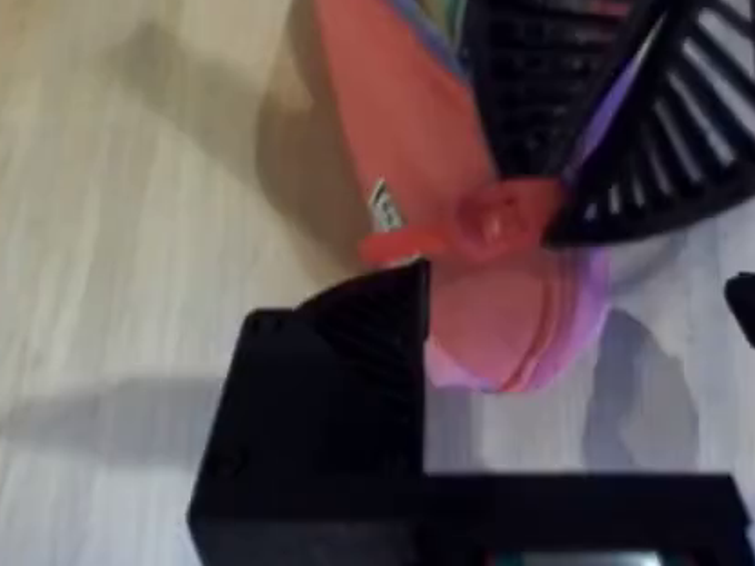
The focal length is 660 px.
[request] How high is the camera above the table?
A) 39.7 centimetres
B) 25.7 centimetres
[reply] B
